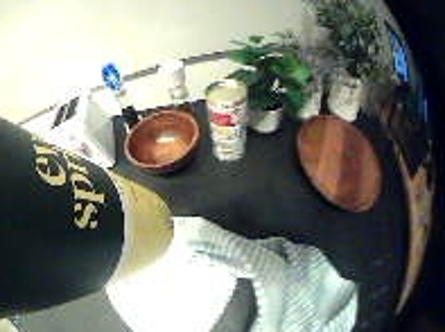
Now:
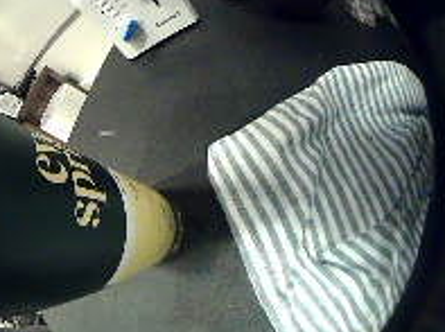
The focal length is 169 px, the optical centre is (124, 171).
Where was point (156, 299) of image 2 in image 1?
[81, 308]
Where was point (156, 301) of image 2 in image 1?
[81, 309]
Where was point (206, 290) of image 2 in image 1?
[98, 302]
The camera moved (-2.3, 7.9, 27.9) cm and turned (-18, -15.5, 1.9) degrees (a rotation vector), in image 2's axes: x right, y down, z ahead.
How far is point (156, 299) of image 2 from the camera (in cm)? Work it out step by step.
Same point in image 1: (81, 308)
Lens distortion: too large to triangulate
Estimated depth ≈ 14.3 cm
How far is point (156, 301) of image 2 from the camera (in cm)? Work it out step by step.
Same point in image 1: (81, 309)
Lens distortion: too large to triangulate
Estimated depth ≈ 14.2 cm
